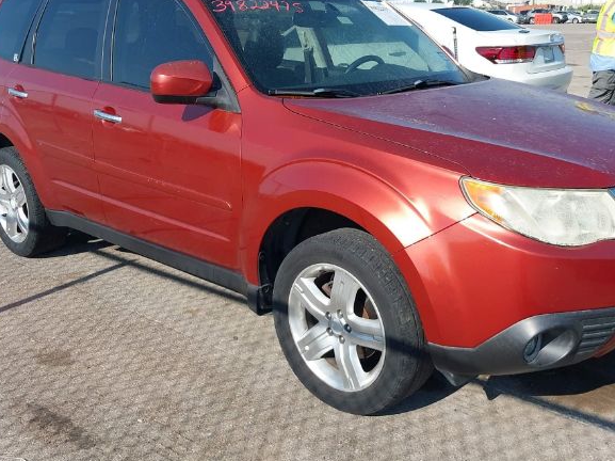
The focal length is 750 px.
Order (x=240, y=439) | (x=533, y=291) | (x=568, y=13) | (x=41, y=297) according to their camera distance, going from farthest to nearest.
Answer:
1. (x=568, y=13)
2. (x=41, y=297)
3. (x=240, y=439)
4. (x=533, y=291)

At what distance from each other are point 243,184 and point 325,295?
0.62 meters

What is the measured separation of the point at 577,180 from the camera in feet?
8.61

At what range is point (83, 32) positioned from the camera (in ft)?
14.2

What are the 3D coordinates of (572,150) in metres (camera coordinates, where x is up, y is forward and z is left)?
(0.30, 2.83, -1.02)

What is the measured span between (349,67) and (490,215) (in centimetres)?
144

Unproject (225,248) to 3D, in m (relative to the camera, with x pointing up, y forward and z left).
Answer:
(-0.08, 3.56, 0.39)

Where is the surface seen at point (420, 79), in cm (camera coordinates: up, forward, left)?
(78, 383, -58)

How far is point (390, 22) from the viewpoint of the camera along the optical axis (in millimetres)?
4227

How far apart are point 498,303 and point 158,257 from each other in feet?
6.79

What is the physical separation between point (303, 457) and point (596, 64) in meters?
6.60

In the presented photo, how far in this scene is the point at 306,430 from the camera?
3.07 metres

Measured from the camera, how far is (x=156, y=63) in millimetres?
3841

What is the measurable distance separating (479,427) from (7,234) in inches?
145

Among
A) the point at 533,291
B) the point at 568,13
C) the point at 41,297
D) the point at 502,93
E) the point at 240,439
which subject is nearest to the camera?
the point at 533,291

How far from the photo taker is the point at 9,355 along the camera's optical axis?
3804 mm

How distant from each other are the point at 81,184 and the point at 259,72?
1.50 meters

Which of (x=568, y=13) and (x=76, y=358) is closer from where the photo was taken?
(x=76, y=358)

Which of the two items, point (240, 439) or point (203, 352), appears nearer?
point (240, 439)

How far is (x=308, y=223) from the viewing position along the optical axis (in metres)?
3.38

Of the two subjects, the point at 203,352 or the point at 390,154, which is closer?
the point at 390,154

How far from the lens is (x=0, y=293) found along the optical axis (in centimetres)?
463

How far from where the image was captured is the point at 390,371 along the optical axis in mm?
2902
